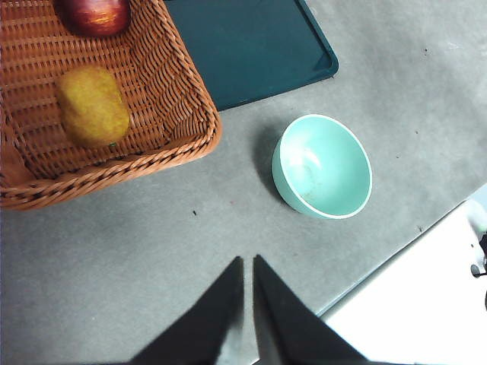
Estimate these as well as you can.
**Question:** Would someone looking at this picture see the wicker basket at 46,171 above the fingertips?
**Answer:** yes

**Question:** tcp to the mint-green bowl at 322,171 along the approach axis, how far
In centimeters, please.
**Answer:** roughly 30.8 cm

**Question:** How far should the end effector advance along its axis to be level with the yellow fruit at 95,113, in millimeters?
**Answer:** roughly 178 mm

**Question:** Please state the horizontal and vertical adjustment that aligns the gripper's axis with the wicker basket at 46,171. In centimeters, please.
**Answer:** left 17.4 cm, down 2.4 cm

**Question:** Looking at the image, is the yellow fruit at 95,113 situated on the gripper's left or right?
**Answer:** left

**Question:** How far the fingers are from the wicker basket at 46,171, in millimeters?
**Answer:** roughly 249 mm

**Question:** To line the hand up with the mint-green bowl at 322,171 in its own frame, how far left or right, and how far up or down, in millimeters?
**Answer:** right 91 mm, down 68 mm

